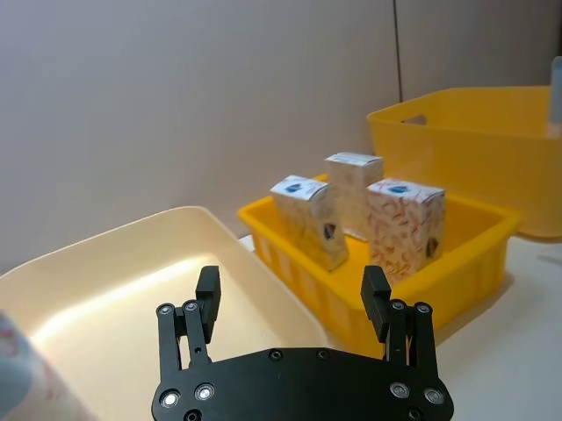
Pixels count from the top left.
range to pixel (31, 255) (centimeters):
40
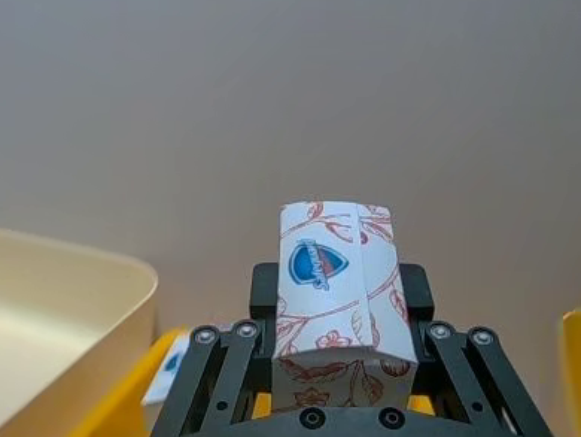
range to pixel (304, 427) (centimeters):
12
